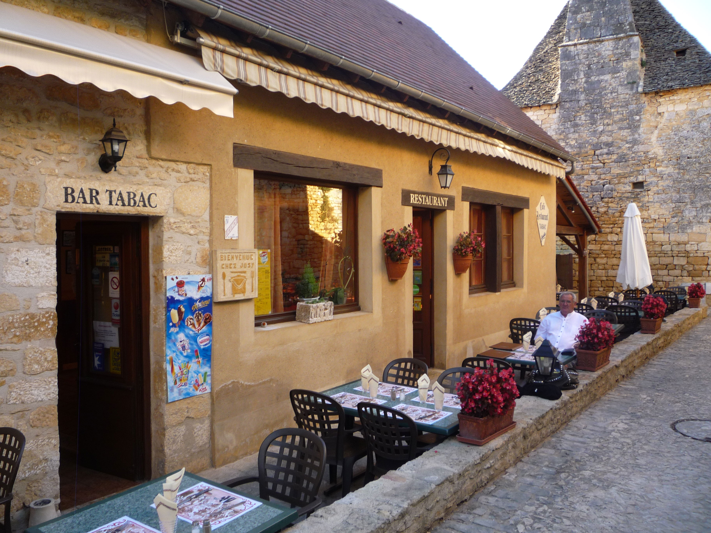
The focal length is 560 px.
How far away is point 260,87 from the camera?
4977 mm

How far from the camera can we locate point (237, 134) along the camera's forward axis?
478 centimetres

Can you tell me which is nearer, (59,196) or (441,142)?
(59,196)

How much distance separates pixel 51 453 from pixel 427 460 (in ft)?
7.77

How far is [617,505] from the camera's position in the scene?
368 cm

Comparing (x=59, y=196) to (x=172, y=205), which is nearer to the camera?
(x=59, y=196)

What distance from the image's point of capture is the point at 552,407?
495cm

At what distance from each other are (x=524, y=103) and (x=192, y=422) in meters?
17.0

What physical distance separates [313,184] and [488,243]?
440cm

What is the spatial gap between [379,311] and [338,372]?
978 millimetres

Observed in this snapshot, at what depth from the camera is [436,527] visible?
3.34 metres

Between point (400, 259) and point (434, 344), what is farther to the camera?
point (434, 344)

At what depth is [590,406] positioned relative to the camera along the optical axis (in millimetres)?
5941

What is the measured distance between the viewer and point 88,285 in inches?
189

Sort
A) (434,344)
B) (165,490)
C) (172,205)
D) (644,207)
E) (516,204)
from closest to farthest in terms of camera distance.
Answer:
1. (165,490)
2. (172,205)
3. (434,344)
4. (516,204)
5. (644,207)

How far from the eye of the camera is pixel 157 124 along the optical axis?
4148mm

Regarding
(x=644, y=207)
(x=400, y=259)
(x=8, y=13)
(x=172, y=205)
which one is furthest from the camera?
(x=644, y=207)

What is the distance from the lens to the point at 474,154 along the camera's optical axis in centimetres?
854

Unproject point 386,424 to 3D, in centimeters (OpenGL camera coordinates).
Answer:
(21, -104, -371)

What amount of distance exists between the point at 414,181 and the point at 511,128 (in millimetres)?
2356

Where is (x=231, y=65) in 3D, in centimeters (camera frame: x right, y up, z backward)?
(-91, 147, -414)

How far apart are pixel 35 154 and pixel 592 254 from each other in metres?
16.8

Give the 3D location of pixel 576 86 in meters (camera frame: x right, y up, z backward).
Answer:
(6.81, 5.54, -17.39)
